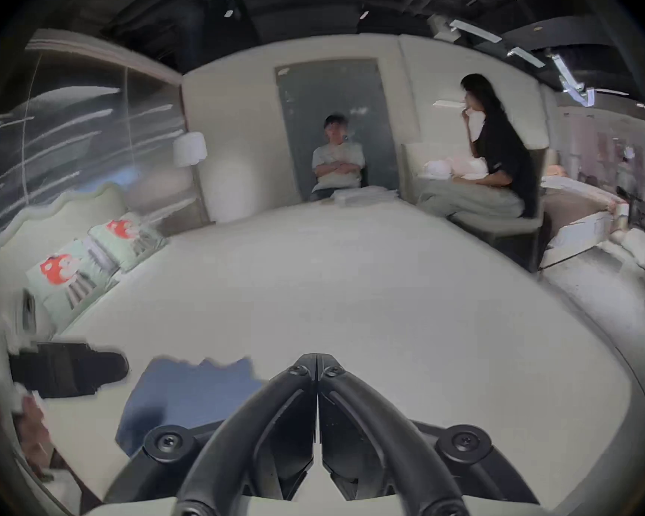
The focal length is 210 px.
Question: Compute the depth of the spot at (496, 297) in camera coordinates. [centimeters]
Answer: 28.5 cm

Question: Report the depth value at the spot at (240, 119). [centimeters]
Answer: 232.6 cm

Question: Estimate depth: the spot at (263, 348). [centimeters]
Answer: 28.7 cm

